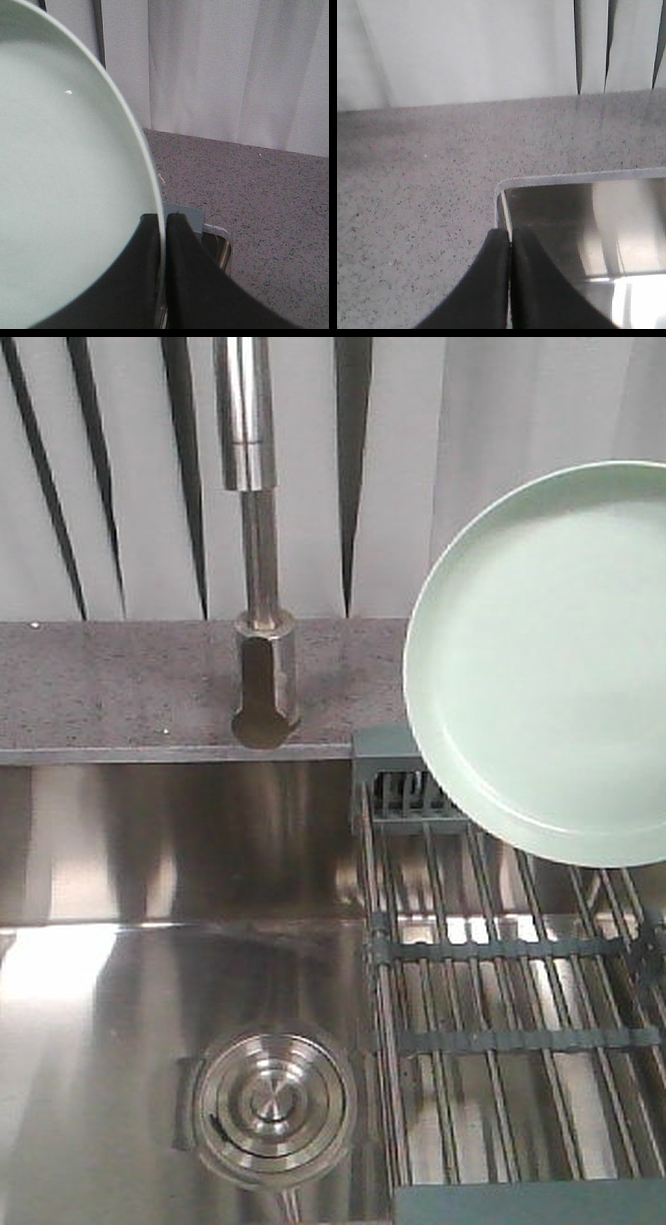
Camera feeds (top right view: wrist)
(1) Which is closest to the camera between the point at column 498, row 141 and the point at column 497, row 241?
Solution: It's the point at column 497, row 241.
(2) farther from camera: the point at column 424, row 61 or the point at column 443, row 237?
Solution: The point at column 424, row 61, I'd say.
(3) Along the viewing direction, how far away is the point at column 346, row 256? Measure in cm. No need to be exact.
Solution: 38 centimeters or so.
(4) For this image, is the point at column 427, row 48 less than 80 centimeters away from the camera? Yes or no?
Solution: yes
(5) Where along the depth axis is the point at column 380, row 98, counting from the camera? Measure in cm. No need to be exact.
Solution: Approximately 57 centimeters.
